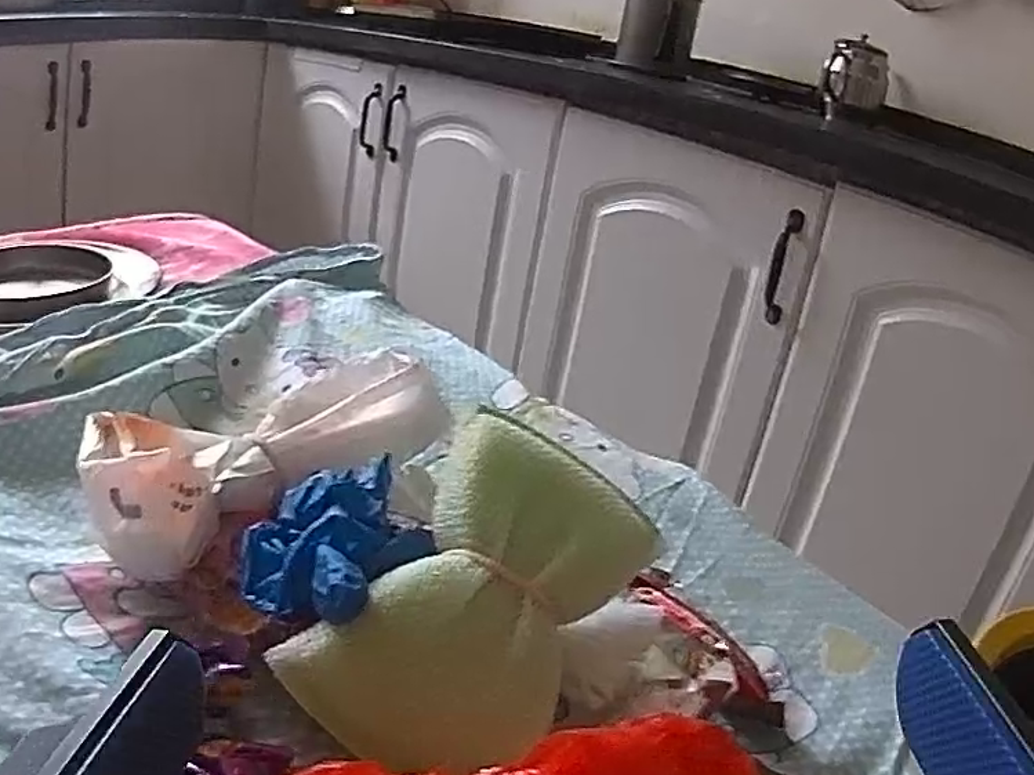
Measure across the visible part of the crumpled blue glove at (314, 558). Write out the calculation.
Real size ≈ 6.0 cm
Edge pixels: (253, 608), (389, 499)
Size in pixels = √((389 - 253)² + (608 - 499)²) = 174 px
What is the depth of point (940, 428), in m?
0.803
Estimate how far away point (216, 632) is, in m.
0.284
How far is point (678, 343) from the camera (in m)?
1.024
